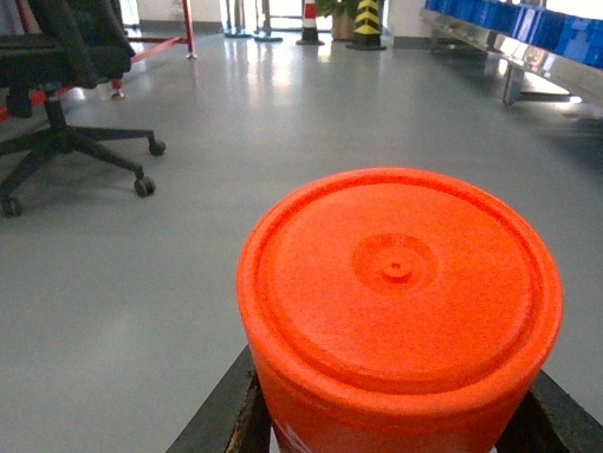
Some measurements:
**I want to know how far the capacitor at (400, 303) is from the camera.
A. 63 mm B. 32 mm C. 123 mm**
A.

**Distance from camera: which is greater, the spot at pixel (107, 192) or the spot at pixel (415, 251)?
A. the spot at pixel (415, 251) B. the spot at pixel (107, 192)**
B.

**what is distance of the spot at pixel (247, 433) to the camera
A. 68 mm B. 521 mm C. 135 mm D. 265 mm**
A.

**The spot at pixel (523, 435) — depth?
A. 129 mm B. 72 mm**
B.

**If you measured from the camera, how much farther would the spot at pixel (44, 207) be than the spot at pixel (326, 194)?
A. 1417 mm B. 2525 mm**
A.

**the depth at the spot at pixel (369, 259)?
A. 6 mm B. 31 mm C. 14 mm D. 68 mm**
D.

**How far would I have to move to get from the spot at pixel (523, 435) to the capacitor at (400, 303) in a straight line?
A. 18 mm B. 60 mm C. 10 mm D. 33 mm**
D.

